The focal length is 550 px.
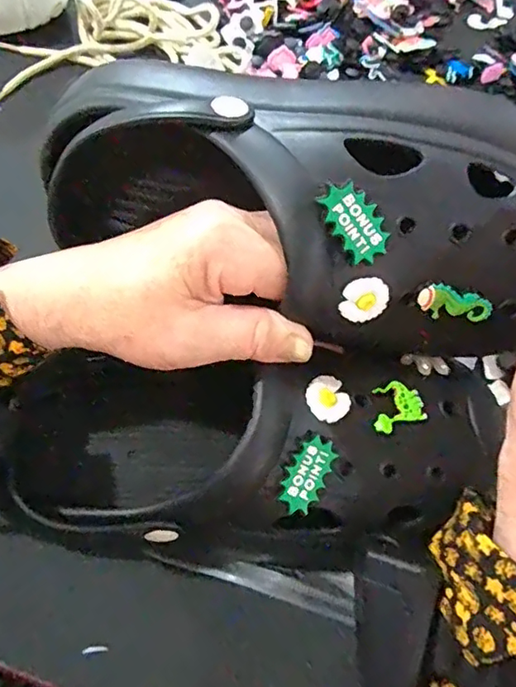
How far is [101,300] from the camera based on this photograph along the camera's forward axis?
0.20 meters

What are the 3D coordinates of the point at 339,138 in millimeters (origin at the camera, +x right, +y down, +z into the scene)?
(33, -85, 224)

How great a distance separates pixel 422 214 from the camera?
0.22 metres

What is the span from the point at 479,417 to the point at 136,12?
0.42m

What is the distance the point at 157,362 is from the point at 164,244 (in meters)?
0.05

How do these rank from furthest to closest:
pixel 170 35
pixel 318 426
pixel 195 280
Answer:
1. pixel 170 35
2. pixel 318 426
3. pixel 195 280

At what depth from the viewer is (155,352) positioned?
20.9cm

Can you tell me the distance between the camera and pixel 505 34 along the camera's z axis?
505 mm

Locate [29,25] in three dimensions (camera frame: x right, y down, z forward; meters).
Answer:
(-0.196, -0.274, 0.433)

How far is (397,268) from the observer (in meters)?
0.23

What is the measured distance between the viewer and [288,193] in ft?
0.71

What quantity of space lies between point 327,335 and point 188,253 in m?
0.07

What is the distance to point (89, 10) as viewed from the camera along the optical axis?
16.82 inches

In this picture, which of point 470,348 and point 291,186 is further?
point 470,348

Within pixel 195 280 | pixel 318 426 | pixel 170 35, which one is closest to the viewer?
pixel 195 280

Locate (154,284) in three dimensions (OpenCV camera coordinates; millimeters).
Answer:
(-39, -23, 200)

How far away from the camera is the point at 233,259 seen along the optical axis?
20.8 centimetres

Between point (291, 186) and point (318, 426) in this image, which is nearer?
point (291, 186)

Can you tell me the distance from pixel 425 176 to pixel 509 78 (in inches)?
13.50

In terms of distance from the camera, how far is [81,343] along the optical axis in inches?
8.49

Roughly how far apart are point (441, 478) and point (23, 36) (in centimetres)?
46.7

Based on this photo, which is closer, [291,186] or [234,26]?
[291,186]
